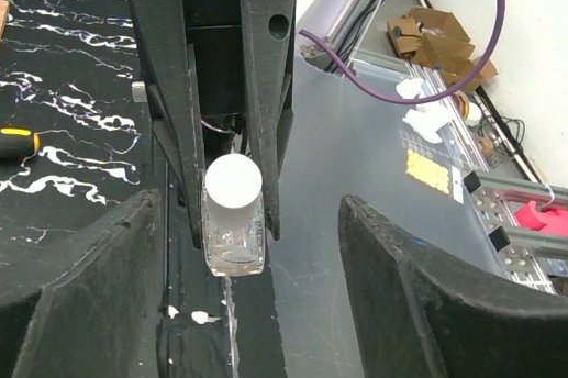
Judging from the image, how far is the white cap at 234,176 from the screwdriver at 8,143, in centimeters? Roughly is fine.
Best guess: 44 centimeters.

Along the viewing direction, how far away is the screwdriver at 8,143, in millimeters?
Close to 487 millimeters.

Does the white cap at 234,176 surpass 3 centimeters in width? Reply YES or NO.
NO

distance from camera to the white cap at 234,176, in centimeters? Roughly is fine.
13 centimeters or so.

